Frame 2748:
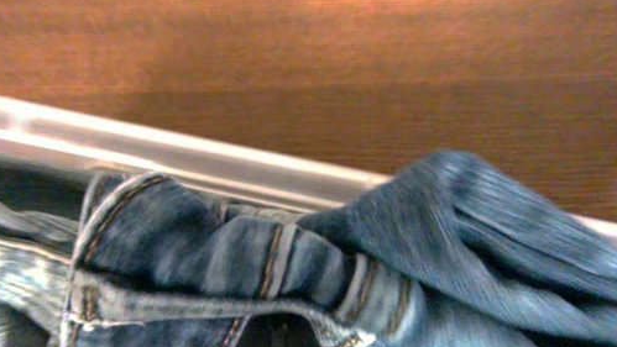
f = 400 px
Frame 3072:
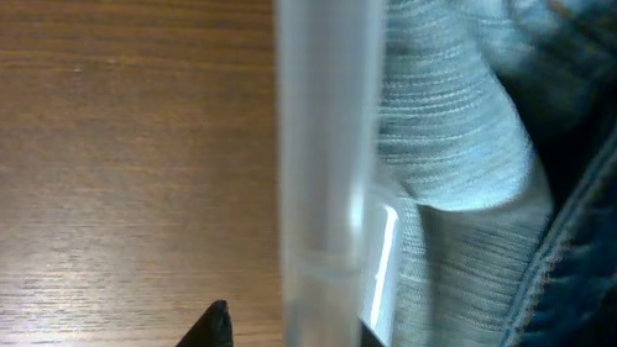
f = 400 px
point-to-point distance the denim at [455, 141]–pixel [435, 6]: 57 mm.
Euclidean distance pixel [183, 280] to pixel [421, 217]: 126 mm.
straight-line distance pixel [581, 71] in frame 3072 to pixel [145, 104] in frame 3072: 191 mm.
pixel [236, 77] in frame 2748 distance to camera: 222 mm.
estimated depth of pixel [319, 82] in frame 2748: 223 mm.
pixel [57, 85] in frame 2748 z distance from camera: 218 mm.
